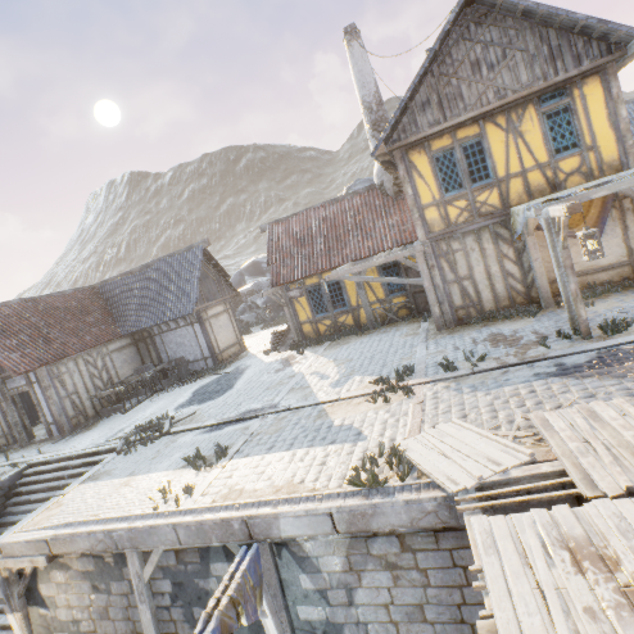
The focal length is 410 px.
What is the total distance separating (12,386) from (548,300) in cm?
1971

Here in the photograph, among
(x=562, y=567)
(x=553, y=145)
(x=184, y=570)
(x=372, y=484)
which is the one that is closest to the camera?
(x=562, y=567)

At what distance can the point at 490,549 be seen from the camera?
4183 mm

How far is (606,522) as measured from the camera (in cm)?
407

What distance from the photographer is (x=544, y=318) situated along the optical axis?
37.6 ft

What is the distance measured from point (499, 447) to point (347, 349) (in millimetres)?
9322

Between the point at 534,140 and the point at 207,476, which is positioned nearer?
the point at 207,476

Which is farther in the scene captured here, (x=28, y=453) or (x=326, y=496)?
(x=28, y=453)

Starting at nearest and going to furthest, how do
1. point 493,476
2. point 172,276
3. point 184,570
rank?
point 493,476, point 184,570, point 172,276

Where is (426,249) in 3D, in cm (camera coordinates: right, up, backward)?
(347, 216, -1318)

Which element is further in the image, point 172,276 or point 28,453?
point 172,276

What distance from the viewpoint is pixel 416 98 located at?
474 inches

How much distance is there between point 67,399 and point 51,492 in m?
4.65

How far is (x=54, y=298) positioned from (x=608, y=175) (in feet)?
74.3

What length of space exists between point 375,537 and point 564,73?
40.1 ft

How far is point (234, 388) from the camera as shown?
14.9 m

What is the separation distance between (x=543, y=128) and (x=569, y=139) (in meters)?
0.73

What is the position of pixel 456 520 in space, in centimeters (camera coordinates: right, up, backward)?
(181, -266, -553)

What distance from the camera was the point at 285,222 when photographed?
1934cm

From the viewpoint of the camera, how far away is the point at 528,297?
12.7m

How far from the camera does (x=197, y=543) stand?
6.90m

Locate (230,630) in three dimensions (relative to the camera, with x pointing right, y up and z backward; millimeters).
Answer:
(-1079, -3872, -5135)

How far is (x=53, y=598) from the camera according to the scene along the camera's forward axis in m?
8.39
